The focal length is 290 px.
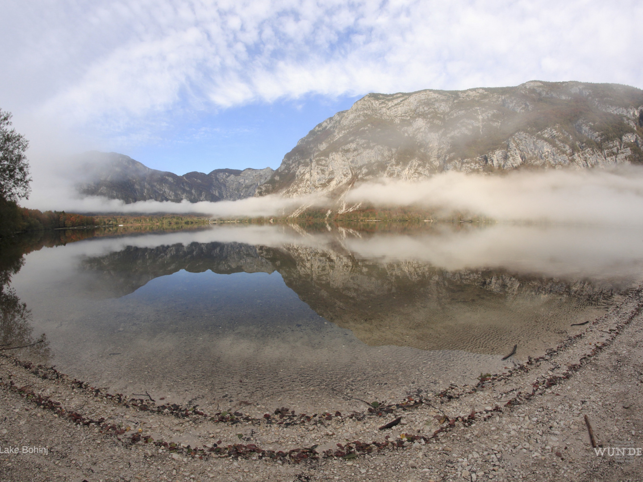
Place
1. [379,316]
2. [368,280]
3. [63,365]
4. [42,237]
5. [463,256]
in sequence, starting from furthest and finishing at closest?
1. [42,237]
2. [463,256]
3. [368,280]
4. [379,316]
5. [63,365]

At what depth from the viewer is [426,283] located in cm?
2097

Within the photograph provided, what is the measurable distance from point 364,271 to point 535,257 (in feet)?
67.9

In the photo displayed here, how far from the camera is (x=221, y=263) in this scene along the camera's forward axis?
3324cm

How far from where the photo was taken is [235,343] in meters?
11.6

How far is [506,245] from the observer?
4471 centimetres

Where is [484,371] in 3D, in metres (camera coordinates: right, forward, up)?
(5.15, 9.03, -4.13)

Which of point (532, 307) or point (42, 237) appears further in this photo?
point (42, 237)

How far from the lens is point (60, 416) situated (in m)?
6.98

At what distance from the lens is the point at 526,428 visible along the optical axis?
6.08 metres

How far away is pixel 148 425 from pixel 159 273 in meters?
23.1

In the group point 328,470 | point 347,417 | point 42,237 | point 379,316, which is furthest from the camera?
point 42,237

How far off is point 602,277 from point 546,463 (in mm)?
23907

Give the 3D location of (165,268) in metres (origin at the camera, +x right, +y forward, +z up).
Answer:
(-15.55, 29.76, -2.83)

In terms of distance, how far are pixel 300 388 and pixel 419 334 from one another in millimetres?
6204

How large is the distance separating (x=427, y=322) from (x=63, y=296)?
2223cm

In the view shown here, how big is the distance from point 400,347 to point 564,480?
6448 millimetres

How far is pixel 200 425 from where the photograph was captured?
6.66 m

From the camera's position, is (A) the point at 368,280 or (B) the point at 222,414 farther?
(A) the point at 368,280

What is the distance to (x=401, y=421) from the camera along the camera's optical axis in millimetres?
6644

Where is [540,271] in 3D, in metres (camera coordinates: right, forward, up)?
(18.70, 24.32, -2.60)

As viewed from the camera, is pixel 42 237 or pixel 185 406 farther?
pixel 42 237

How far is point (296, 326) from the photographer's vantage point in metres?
13.5
